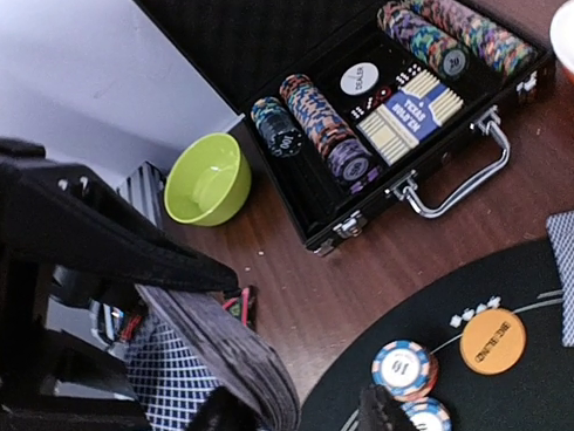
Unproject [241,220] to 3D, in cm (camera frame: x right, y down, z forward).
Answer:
(-5.1, 0.6, 44.7)

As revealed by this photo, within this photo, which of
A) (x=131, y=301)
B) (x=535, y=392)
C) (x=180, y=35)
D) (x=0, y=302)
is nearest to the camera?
(x=0, y=302)

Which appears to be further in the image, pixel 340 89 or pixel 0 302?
pixel 340 89

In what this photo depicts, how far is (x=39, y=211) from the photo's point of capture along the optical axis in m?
0.09

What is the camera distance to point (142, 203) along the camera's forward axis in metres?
0.57

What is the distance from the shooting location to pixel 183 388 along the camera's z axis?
4.26 inches

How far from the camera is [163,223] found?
0.53 meters

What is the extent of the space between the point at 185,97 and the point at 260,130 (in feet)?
0.58

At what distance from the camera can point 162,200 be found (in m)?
0.55

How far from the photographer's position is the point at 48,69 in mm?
435

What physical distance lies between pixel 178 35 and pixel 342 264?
31.2 cm

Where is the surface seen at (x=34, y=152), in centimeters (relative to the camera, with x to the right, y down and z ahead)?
(-9.3, -2.2, 12.5)

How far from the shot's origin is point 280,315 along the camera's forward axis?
372mm

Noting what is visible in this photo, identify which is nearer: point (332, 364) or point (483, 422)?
point (483, 422)

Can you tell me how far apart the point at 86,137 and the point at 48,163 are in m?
0.49

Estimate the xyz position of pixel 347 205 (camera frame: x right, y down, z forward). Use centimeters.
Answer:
(5.2, -0.8, 33.9)

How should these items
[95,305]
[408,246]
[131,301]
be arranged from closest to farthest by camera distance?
[408,246] < [131,301] < [95,305]

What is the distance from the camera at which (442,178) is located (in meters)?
0.34

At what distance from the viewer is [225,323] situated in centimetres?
9.7

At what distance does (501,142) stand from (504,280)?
4.65 inches

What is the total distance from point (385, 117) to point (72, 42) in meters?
0.39

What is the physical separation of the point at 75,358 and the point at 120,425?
0.04 metres
